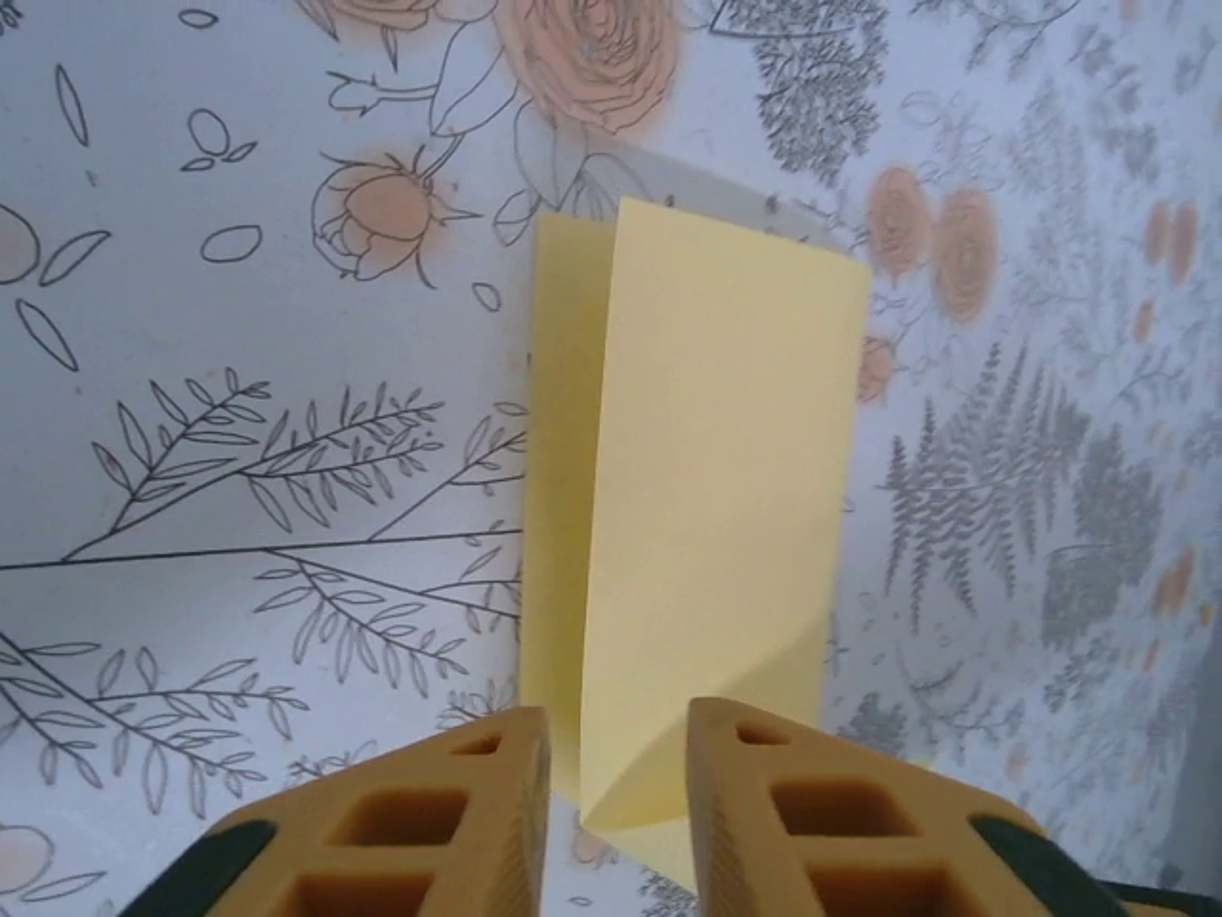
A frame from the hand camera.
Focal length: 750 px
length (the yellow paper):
13.9 cm
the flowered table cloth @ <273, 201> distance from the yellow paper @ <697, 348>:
7.5 cm
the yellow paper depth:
14.1 cm
